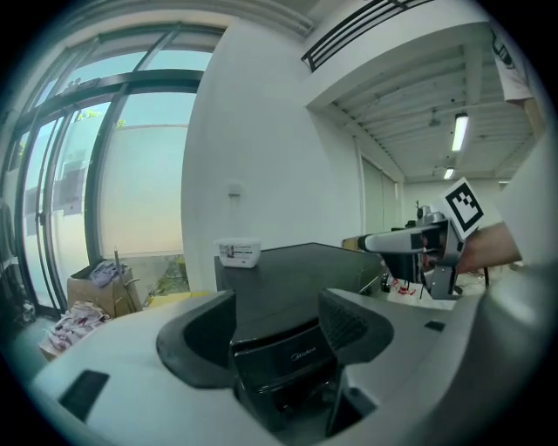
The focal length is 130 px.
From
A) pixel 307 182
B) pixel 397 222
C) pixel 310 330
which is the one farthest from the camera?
pixel 397 222

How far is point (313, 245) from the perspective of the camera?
749 mm

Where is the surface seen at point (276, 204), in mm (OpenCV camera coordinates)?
(-5, -186, 1123)

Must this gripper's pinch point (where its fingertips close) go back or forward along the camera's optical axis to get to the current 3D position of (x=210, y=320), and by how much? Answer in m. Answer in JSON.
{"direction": "back", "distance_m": 0.052}

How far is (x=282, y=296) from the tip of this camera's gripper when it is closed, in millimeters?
193

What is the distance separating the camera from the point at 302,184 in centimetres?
126.1

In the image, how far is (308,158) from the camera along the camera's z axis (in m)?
1.28

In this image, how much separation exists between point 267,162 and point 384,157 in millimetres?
3054

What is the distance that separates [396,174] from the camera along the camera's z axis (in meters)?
2.95

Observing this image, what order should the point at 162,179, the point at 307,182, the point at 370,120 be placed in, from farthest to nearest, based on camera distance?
1. the point at 370,120
2. the point at 307,182
3. the point at 162,179

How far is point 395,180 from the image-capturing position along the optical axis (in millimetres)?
3010

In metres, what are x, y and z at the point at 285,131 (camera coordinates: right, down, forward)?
(0.080, -0.924, 1.129)

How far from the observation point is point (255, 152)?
1001 mm

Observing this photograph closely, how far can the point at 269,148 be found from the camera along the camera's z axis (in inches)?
41.74

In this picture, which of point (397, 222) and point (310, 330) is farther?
point (397, 222)

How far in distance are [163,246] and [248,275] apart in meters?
1.06

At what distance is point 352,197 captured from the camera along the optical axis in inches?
69.15

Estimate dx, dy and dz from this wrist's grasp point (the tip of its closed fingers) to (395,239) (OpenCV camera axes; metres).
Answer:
(0.130, -0.038, 0.014)

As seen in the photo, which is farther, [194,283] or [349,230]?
[349,230]

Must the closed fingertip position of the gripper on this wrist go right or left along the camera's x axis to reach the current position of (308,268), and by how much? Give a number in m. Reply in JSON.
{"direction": "right", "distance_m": 0.094}

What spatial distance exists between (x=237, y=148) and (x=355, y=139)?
79.90 inches

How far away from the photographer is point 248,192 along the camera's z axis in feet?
3.25

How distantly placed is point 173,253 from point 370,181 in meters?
3.23

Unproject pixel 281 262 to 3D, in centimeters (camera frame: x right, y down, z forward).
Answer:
(1.4, 14.2, 49.2)

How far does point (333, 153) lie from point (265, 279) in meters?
1.76

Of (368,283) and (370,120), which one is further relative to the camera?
(370,120)

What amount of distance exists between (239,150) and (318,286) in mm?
1057
